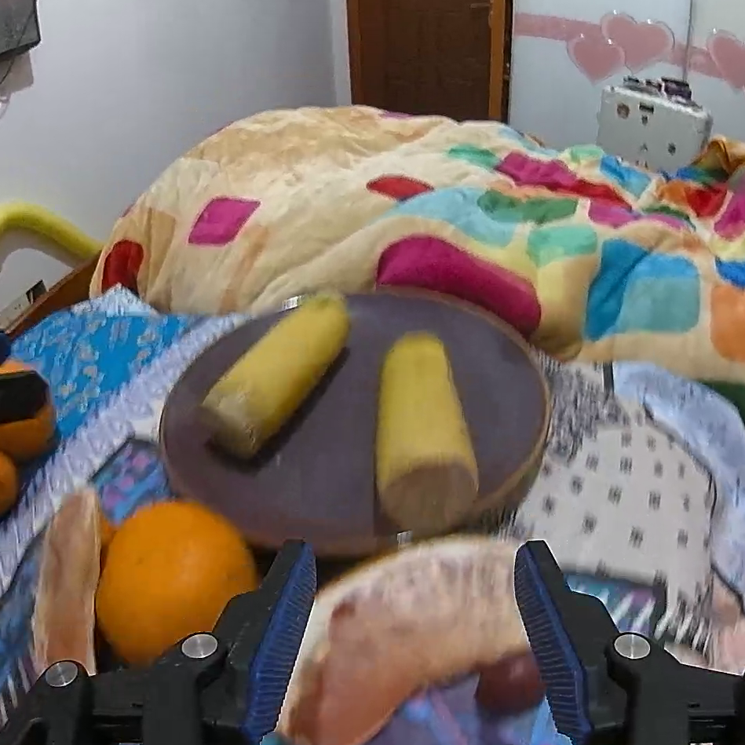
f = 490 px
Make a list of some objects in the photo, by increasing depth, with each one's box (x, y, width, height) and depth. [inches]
1. orange fruit: [95, 501, 163, 165], 5.3 in
2. yellow corn cob: [376, 333, 102, 201], 6.2 in
3. dark round plate: [160, 290, 389, 267], 8.4 in
4. yellow corn cob: [200, 294, 149, 164], 8.4 in
5. white suitcase: [597, 77, 116, 96], 45.1 in

